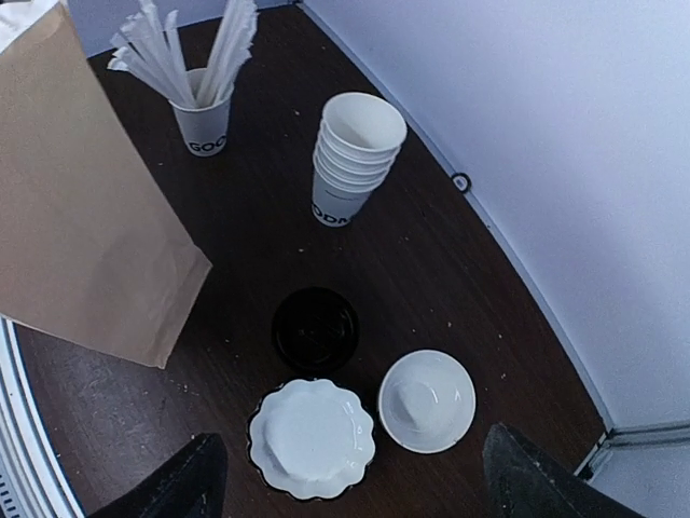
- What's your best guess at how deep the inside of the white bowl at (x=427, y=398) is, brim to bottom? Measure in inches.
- around 1.9in
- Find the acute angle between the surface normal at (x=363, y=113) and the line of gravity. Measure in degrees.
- around 51 deg
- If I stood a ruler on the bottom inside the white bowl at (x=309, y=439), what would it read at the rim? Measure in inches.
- around 1.2in
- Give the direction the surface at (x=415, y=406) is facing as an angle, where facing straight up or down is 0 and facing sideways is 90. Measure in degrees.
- around 17 deg
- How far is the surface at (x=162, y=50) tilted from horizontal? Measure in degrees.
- around 67 deg
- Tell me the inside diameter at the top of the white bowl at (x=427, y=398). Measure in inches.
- around 4.1in
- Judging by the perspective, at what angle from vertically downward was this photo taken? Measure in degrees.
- around 27 deg
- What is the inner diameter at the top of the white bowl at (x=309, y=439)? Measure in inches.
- around 4.9in
